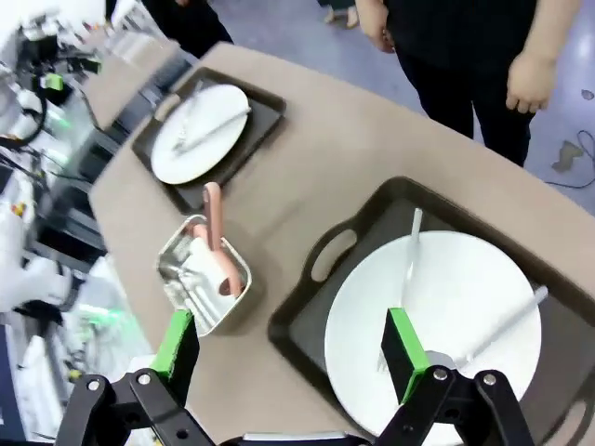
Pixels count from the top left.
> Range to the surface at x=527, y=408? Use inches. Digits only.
11
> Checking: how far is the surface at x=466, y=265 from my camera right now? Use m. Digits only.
0.36
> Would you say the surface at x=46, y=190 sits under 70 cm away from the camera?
no
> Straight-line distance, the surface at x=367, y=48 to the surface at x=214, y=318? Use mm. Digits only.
1849
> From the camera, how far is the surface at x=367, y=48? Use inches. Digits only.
70
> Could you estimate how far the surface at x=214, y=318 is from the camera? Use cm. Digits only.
51
